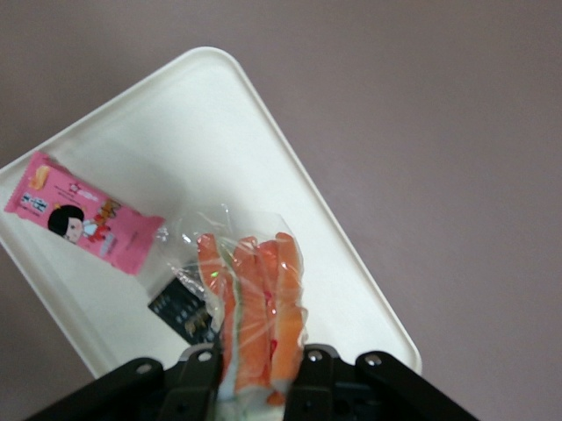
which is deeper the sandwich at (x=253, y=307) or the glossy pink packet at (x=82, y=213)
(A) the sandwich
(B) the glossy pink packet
(B) the glossy pink packet
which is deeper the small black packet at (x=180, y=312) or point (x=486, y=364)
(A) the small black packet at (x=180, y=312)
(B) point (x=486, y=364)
(B) point (x=486, y=364)
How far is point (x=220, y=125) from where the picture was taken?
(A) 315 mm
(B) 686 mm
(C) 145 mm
(A) 315 mm
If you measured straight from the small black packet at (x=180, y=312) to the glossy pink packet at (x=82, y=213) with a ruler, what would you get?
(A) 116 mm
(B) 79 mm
(A) 116 mm
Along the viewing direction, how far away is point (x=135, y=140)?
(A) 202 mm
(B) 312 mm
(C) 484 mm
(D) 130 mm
(B) 312 mm
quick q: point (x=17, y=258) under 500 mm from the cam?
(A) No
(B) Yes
(B) Yes
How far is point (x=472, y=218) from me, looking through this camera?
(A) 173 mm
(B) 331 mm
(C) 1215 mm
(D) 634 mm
(B) 331 mm
